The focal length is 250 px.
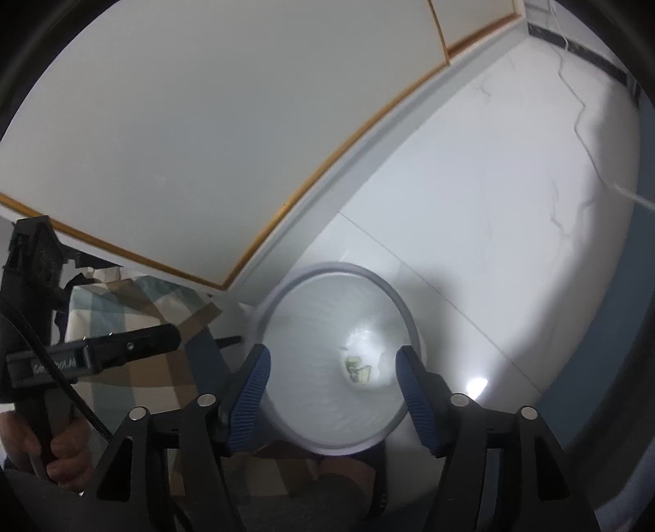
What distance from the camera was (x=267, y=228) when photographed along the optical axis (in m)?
0.463

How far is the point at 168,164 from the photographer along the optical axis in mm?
262

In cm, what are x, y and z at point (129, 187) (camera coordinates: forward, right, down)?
(24.0, -28.0, -13.1)

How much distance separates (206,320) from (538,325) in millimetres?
612

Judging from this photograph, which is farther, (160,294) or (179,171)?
(160,294)

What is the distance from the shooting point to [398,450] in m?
0.367

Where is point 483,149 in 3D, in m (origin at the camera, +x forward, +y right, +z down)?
(0.428, 0.329, -0.297)

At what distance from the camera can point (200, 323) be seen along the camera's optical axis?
434 mm

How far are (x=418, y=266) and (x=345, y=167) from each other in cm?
24.0

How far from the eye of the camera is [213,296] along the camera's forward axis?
21.26 inches

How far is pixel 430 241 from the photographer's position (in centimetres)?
44.3

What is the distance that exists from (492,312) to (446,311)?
8.3 centimetres

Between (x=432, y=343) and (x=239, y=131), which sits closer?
(x=239, y=131)

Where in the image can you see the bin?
(406, 317)

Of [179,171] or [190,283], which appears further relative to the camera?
[190,283]

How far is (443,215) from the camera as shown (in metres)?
0.442

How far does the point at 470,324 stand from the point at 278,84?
0.486 meters

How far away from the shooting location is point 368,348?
432 mm
